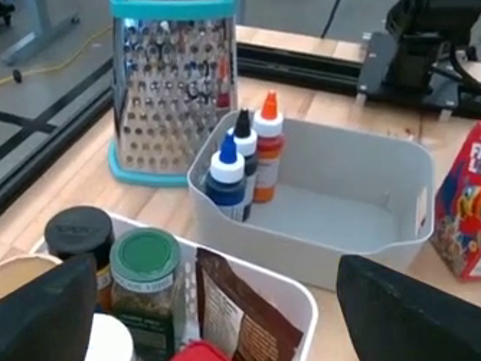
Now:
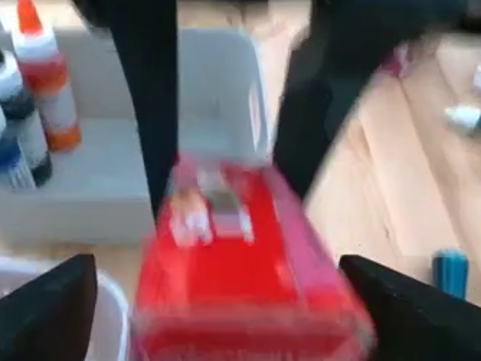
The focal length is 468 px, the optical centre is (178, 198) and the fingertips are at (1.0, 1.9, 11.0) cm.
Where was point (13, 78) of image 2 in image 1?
[252, 145]
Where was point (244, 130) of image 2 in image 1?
[407, 224]
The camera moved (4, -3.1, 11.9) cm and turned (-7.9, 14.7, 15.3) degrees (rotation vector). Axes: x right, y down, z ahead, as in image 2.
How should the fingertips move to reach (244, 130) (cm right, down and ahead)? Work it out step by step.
Same point in image 1: (407, 224)
Lens distortion: small, but there's too little parallax to triangulate reliably
Depth by eye ≈ 34.4 cm
Right of the camera = (x - centre x) × depth / focal length = (244 - 178) × 34.4 / 468 = 4.9 cm
Down from the camera = (y - centre y) × depth / focal length = (130 - 198) × 34.4 / 468 = -5.0 cm
Offset = (right, down, depth) - fingertips = (4.9, -5.0, 34.4) - (1.0, 1.9, 11.0) = (3.9, -6.9, 23.4) cm
Would closing now pinch that exact spot? no
